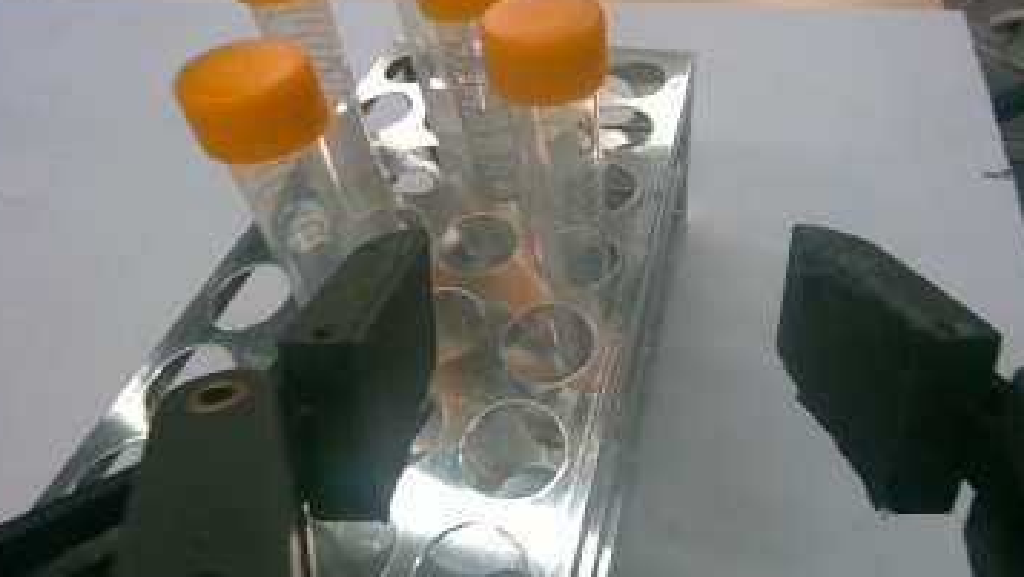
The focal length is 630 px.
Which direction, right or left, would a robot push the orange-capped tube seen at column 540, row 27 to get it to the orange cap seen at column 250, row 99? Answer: left
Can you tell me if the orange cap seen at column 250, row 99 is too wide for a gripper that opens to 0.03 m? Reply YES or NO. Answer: NO
